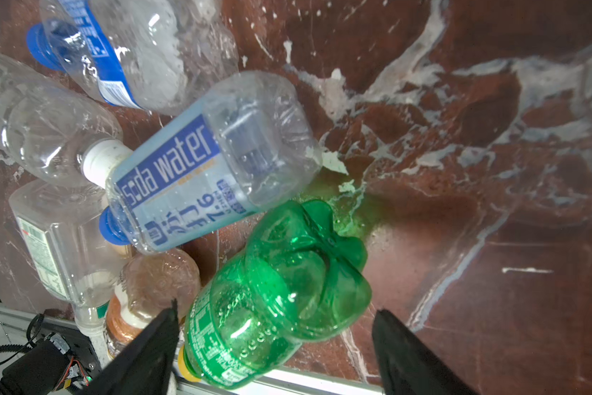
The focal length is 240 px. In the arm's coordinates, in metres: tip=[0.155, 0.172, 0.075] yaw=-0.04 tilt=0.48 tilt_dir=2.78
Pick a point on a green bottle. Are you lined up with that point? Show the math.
Green bottle: pixel (289, 293)
Spot straight below the gripper: (278, 305)
Error right in the image ≈ 0.005 m
Error up in the image ≈ 0.006 m
Image right, in the arm's axes = (cos(yaw), sin(yaw)) = (cos(-0.04), sin(-0.04)) = (0.999, -0.040)
Image up, in the arm's axes = (-sin(yaw), cos(yaw)) = (0.040, 0.999)
Move = error right × image right + error up × image up = 0.005 × (0.999, -0.040) + 0.006 × (0.040, 0.999) = (0.005, 0.006) m
Goal = tip + move = (0.155, 0.172) + (0.005, 0.006) = (0.160, 0.178) m
Length of the move = √(0.005² + 0.006²) = 0.008 m
Lined up (within 0.02 m)? 0.008 < 0.02, so yes
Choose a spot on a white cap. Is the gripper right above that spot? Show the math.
White cap: pixel (108, 151)
Spot straight below the gripper: (278, 305)
Error right in the image ≈ -0.130 m
Error up in the image ≈ 0.046 m
Image right, in the arm's axes = (cos(yaw), sin(yaw)) = (cos(-0.04), sin(-0.04)) = (0.999, -0.040)
Image up, in the arm's axes = (-sin(yaw), cos(yaw)) = (0.040, 0.999)
Move = error right × image right + error up × image up = -0.130 × (0.999, -0.040) + 0.046 × (0.040, 0.999) = (-0.128, 0.051) m
Goal = tip + move = (0.155, 0.172) + (-0.128, 0.051) = (0.027, 0.223) m
Length of the move = √((-0.128)² + 0.051²) = 0.138 m
Lined up (within 0.02 m)? 0.138 ≥ 0.02, so no
